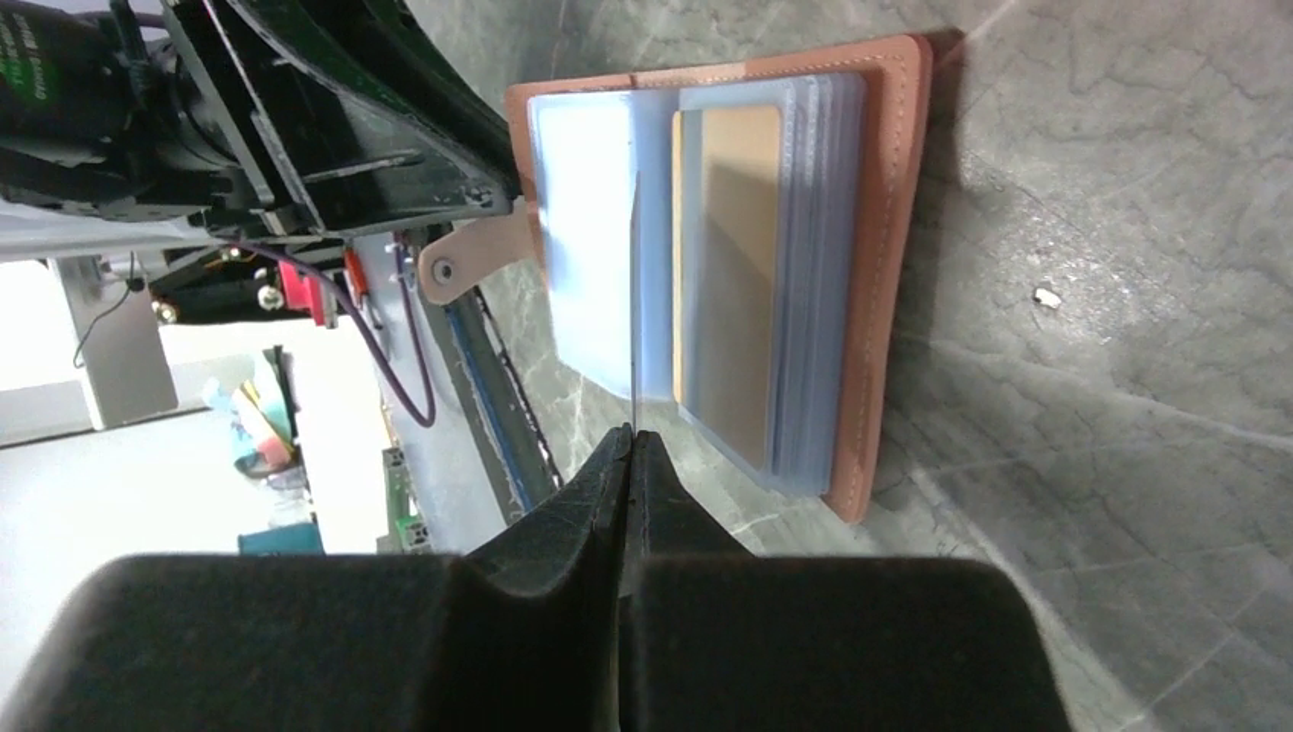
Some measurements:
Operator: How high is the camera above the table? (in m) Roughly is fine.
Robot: 0.12m
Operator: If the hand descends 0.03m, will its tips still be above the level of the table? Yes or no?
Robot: Yes
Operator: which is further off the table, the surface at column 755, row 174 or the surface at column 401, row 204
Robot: The surface at column 401, row 204
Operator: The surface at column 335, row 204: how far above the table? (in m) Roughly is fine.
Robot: 0.09m
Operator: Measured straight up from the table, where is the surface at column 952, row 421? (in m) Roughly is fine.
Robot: 0.00m
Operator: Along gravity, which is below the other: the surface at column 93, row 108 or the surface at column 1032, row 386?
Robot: The surface at column 1032, row 386
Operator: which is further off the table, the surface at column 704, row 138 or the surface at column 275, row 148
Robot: The surface at column 275, row 148
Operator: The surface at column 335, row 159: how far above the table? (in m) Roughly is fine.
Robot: 0.09m
